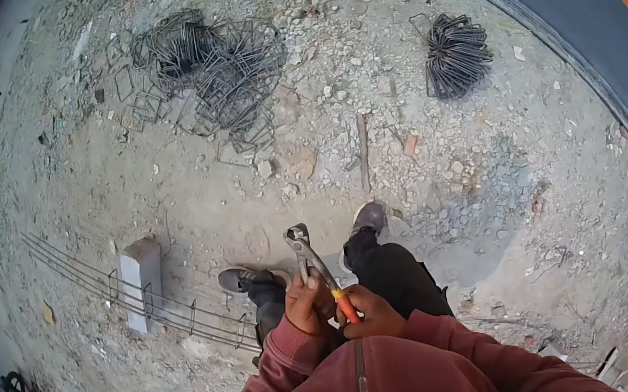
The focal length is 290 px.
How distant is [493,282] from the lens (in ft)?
3.897

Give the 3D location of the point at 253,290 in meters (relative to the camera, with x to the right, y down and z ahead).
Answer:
(-0.225, 0.325, 0.961)

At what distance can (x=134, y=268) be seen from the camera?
0.921 m

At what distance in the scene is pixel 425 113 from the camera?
0.993 m

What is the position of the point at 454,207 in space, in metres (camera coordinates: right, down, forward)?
(0.573, 0.043, 1.076)

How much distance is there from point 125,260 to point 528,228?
5.943 ft

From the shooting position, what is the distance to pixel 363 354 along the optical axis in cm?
23.7

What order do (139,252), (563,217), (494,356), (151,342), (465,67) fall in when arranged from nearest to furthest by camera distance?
(494,356) → (465,67) → (139,252) → (563,217) → (151,342)

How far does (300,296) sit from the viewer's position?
35.6cm

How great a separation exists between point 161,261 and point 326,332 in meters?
1.070

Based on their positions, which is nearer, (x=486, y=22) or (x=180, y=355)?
(x=486, y=22)

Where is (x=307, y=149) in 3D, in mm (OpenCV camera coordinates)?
(-28, -173, 1059)

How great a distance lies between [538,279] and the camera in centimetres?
118.6

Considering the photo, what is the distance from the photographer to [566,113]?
94.2 cm

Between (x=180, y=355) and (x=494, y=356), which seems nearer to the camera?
(x=494, y=356)

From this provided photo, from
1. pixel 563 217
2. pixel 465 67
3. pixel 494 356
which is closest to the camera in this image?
pixel 494 356

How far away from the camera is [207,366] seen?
1.252m

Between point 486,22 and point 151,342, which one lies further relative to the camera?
point 151,342

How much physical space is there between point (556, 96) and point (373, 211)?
1.067 m

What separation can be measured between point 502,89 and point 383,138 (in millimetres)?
570

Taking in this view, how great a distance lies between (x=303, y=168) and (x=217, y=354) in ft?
3.366

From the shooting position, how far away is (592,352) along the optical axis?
1.400 metres

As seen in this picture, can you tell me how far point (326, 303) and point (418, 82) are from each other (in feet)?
2.956
